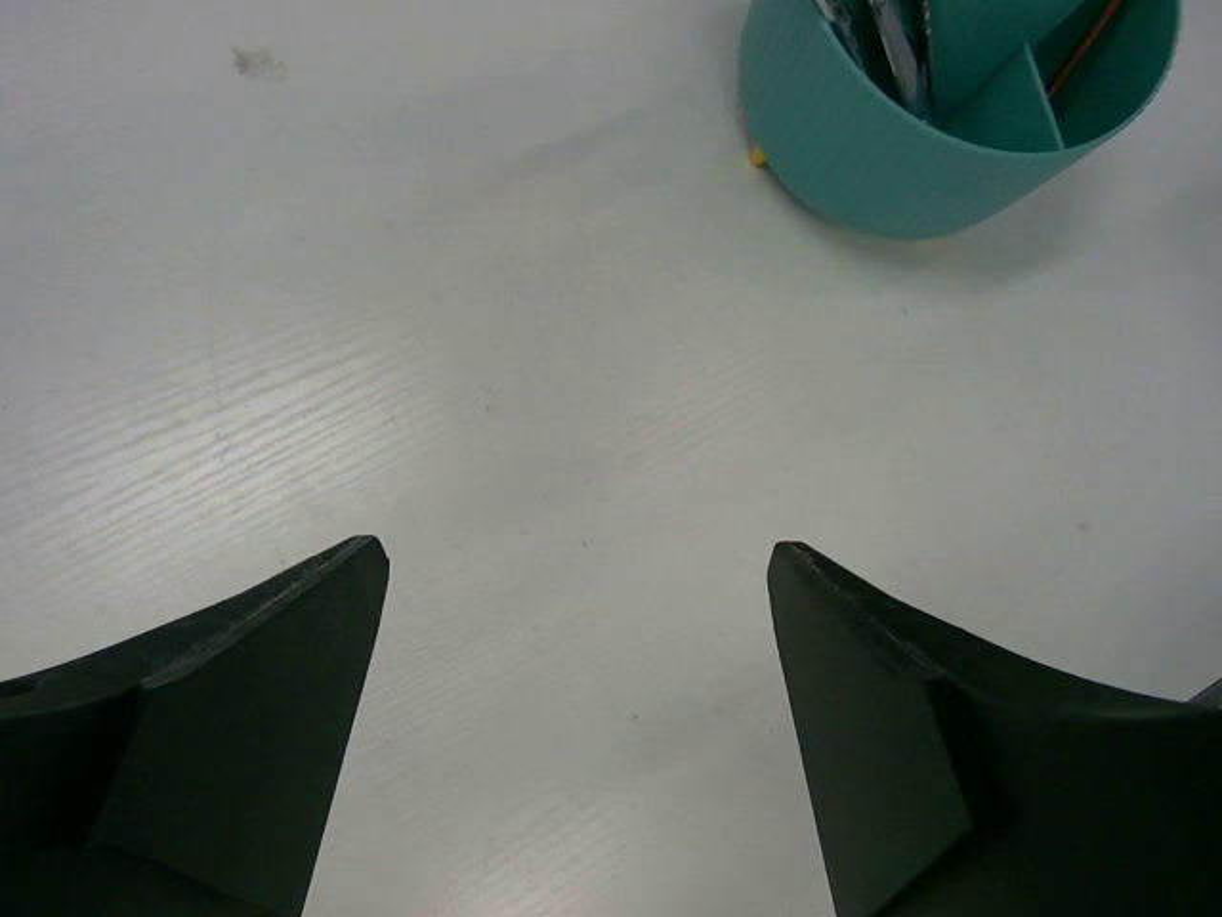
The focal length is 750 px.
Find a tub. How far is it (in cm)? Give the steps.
Pixel: (898, 172)
Opposite edges: (745, 120), (1133, 120)
Apparent size = 1133 − 745 = 388 px
True size ≈ 14.1 cm
Distance from the camera = focal length × true size / apparent size = 750 × 14.1 / 388 = 27.3 cm
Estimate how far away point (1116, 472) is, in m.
0.349
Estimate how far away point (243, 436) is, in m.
0.292
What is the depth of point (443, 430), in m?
0.304
